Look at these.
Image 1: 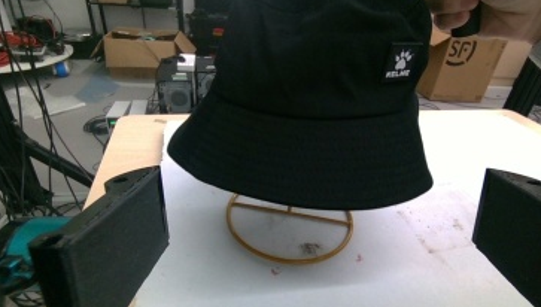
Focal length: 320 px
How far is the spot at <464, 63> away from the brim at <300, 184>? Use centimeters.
283.8 cm
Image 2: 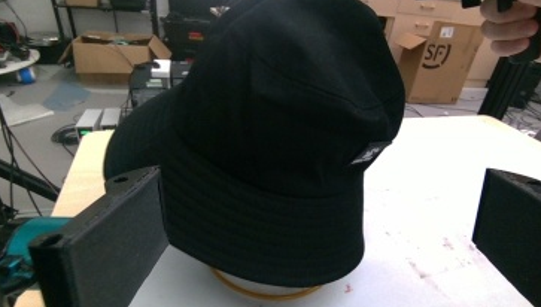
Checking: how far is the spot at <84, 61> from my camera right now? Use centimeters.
236.6 cm
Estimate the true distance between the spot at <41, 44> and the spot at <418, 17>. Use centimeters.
307.6 cm
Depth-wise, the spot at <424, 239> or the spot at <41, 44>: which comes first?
the spot at <424, 239>
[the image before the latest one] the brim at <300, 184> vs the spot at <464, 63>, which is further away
the spot at <464, 63>
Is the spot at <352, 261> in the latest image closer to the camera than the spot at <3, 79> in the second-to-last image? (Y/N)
Y
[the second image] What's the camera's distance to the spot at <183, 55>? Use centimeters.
285.8 cm
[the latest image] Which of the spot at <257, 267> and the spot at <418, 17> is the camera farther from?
the spot at <418, 17>
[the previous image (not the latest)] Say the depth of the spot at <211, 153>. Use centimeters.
24.6 cm
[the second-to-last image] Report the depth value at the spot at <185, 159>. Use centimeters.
25.2 cm
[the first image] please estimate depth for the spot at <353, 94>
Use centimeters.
24.0 cm
